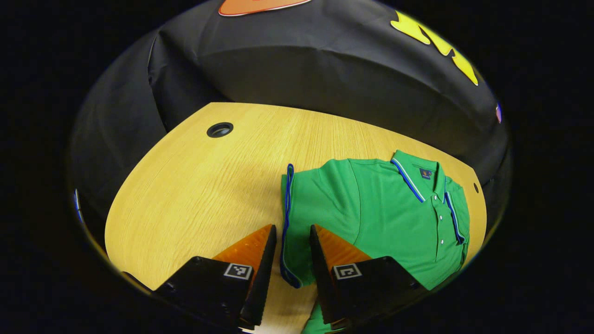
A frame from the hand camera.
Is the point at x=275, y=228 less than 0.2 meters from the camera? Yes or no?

Yes.

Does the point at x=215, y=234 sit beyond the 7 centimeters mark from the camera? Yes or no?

Yes.

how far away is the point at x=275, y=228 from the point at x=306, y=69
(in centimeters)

32.4 centimeters.

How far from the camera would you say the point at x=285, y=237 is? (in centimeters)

13.4 centimeters.

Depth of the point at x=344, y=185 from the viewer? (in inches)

7.0 inches.

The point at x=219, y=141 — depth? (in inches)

8.7 inches.

